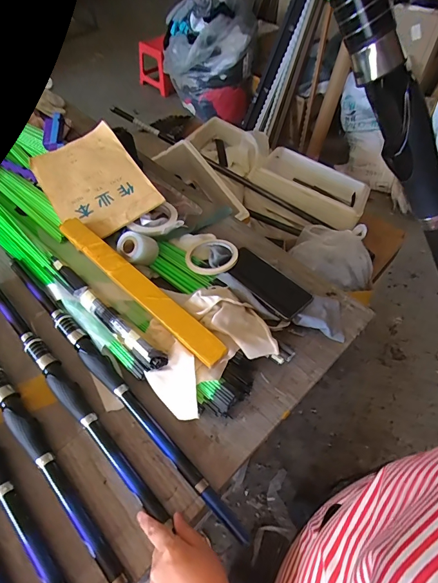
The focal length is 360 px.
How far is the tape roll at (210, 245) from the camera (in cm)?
65.4
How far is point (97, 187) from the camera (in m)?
0.706
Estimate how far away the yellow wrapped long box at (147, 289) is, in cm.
58.1
